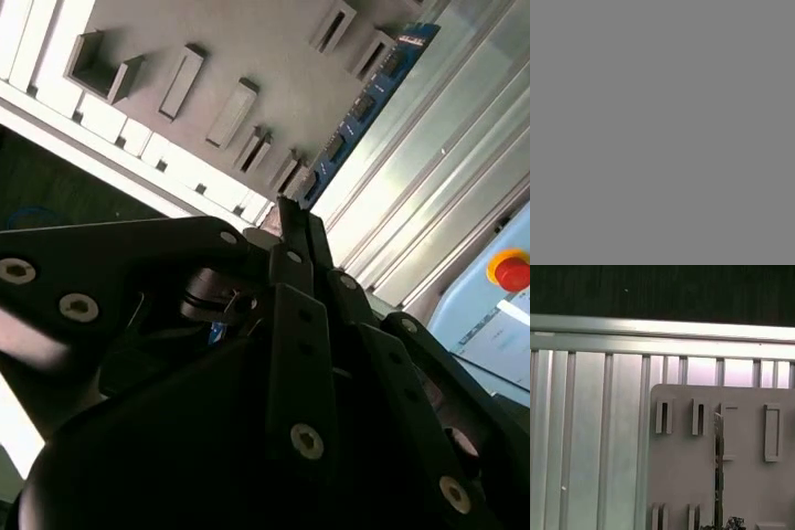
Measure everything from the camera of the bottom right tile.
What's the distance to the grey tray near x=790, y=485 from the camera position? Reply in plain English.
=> From the lens, the grey tray near x=790, y=485 is about 0.378 metres away.
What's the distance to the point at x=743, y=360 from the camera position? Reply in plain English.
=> From the lens, the point at x=743, y=360 is about 0.388 metres away.
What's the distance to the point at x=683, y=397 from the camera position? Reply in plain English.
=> From the lens, the point at x=683, y=397 is about 0.385 metres away.
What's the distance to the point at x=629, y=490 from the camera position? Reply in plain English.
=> From the lens, the point at x=629, y=490 is about 0.395 metres away.
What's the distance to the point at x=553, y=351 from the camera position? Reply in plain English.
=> From the lens, the point at x=553, y=351 is about 0.400 metres away.
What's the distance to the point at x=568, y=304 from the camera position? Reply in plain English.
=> From the lens, the point at x=568, y=304 is about 1.214 metres away.
